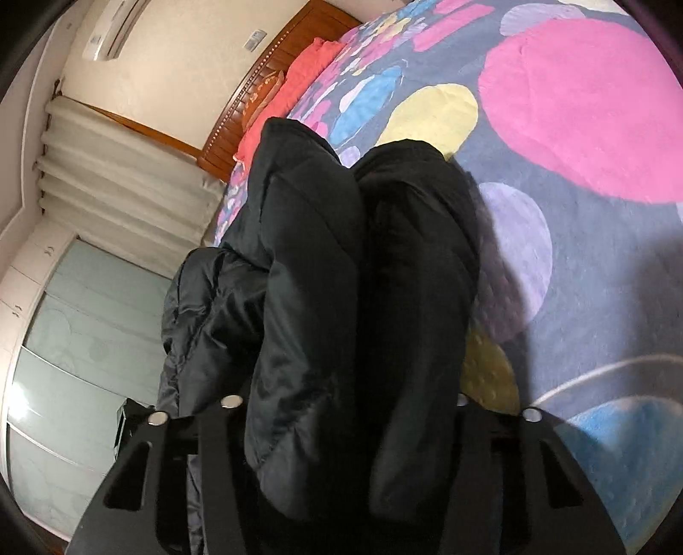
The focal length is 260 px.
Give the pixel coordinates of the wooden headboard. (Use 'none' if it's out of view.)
(243,90)
